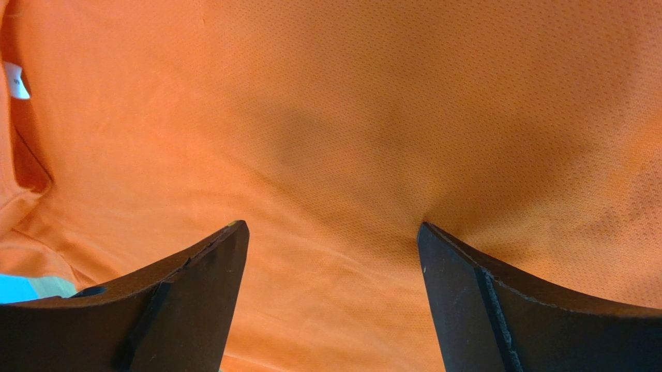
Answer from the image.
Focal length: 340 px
would 2 cm of forward travel leave the gripper short of the orange cloth at 334,120
Yes or no?

Yes.

